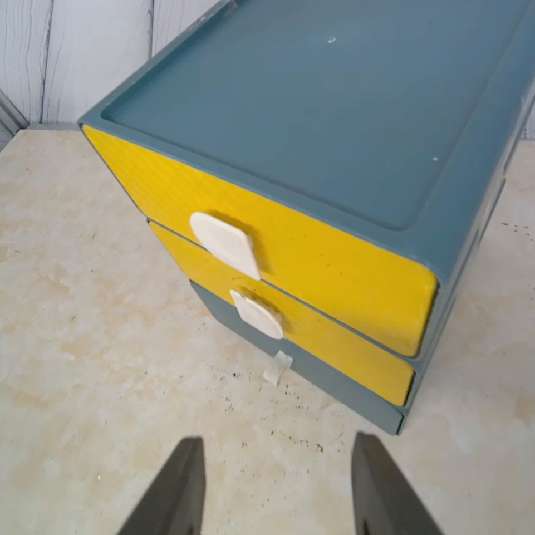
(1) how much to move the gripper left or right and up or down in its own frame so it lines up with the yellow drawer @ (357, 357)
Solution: 3.8 cm right, 5.6 cm down.
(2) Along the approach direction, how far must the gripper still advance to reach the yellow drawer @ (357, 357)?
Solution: 8.5 cm.
